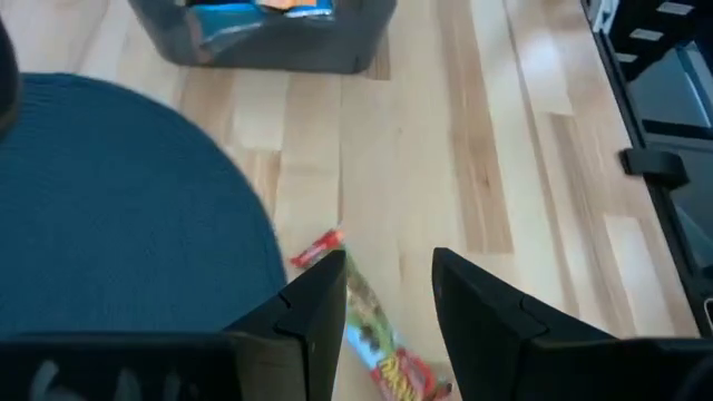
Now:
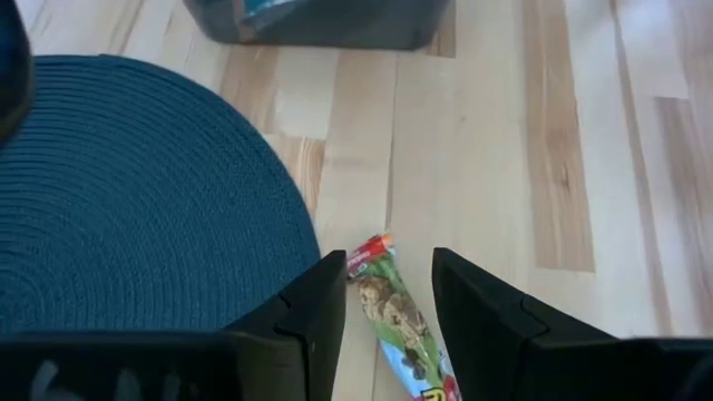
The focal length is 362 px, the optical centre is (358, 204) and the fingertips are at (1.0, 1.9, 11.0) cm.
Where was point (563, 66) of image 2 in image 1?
[478, 88]
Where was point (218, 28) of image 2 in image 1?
[177, 51]
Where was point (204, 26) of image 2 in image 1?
[163, 49]
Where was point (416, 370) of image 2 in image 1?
[372, 344]
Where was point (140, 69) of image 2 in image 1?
[100, 87]
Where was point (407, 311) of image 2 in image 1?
[361, 291]
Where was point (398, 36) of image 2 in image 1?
[340, 61]
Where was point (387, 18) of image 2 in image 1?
[330, 45]
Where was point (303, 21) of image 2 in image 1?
[256, 47]
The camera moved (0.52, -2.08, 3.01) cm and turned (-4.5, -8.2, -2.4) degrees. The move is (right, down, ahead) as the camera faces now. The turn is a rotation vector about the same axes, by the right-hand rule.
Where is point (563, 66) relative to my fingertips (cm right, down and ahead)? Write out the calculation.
Same point in image 1: (478, 88)
Lens distortion: small
Corrected for the turn = (478, 88) rotated by (4.5, 8.2, 2.4) degrees = (549, 54)
Shift in x = 549 - 563 = -14 px
Pixels from centre = 549 - 358 = 191 px
Depth = (focal length · move right - pixels from centre · move ahead) / shift = (362 · 0.52 - 191 · 3.01) / (-14) = (188.24 - 574.91) / (-14) = -386.67 / (-14) = 27.6 cm
Right of the camera ≈ 15.8 cm
Down from the camera ≈ -10.7 cm
From the fingertips = (right, down, depth) - fingertips = (15.8, -10.7, 27.6) - (1.0, 1.9, 11.0) = (14.8, -12.6, 16.6) cm
Between the fingers? no
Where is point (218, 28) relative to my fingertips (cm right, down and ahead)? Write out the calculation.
Same point in image 1: (177, 51)
Lens distortion: small
Corrected for the turn = (177, 51) rotated by (4.5, 8.2, 2.4) degrees = (239, 20)
Shift in x = 239 - 218 = 21 px
Pixels from centre = 239 - 358 = -119 px
Depth = (focal length · move right - pixels from centre · move ahead) / shift = (362 · 0.52 - (-119) · 3.01) / 21 = (188.24 - (-358.19)) / 21 = 546.43 / 21 = 26.0 cm
Right of the camera ≈ -10.2 cm
Down from the camera ≈ -12.8 cm
From the fingertips = (right, down, depth) - fingertips = (-10.2, -12.8, 26.0) - (1.0, 1.9, 11.0) = (-11.2, -14.7, 15.0) cm
Between the fingers? no
